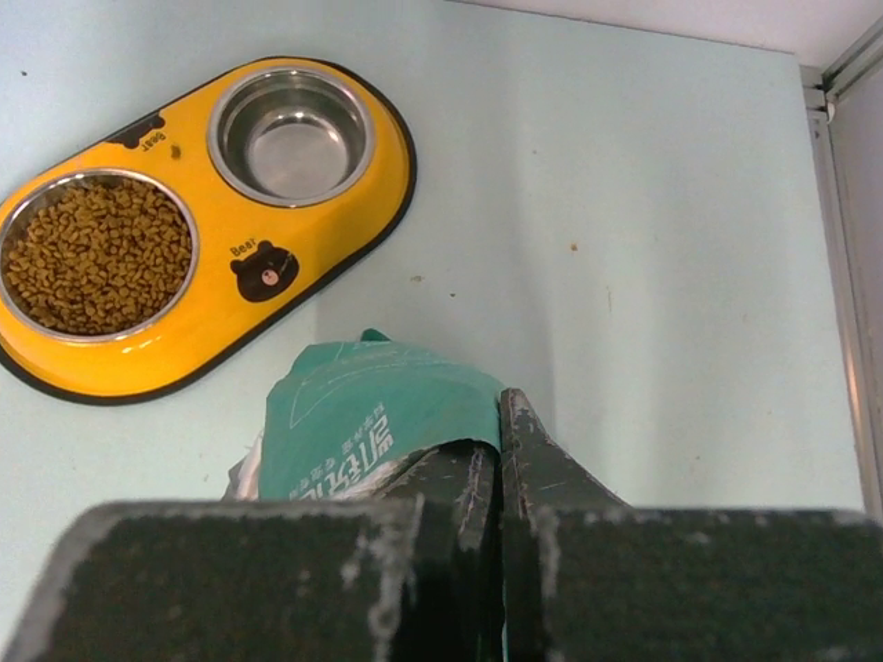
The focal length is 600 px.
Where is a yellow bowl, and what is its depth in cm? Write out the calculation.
Position in the image: (276, 152)
Opposite edges: (135, 123), (252, 337)
Size in the image = √((252 - 135)² + (337 - 123)²) = 244 px
Physical size ≈ 19.4 cm
Distance = focal length · physical size / size in the image = 600 · 19.4 / 244 = 47.7 cm
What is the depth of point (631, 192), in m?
0.595
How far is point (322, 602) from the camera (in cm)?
3.1
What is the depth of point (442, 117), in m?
0.576
